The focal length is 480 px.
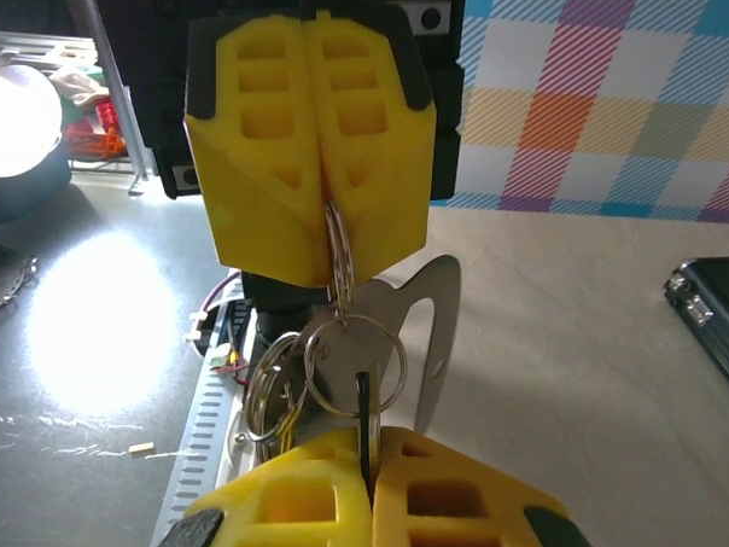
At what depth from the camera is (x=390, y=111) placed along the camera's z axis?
0.314 ft

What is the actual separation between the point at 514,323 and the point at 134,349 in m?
0.431

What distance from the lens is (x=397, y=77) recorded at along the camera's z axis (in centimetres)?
10.2

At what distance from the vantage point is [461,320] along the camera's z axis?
0.567 metres

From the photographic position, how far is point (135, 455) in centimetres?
42.2

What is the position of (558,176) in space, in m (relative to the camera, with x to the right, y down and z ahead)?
(0.310, -0.155, 0.758)

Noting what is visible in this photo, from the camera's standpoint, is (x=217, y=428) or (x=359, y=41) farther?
(x=217, y=428)

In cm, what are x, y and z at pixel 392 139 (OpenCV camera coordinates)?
(0.5, -2.6, 9.2)

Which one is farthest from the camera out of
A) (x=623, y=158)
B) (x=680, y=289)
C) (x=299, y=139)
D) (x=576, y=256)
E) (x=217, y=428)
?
(x=623, y=158)

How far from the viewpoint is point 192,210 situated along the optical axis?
67.3 centimetres

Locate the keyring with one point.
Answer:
(356, 365)

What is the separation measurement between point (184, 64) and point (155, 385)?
41.6 cm

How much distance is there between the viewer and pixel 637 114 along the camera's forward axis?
683 millimetres

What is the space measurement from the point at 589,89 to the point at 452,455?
2.338 ft

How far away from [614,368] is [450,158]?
47.0 cm

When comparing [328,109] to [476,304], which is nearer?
[328,109]

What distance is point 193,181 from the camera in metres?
0.160

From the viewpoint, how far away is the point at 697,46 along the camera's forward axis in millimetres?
619
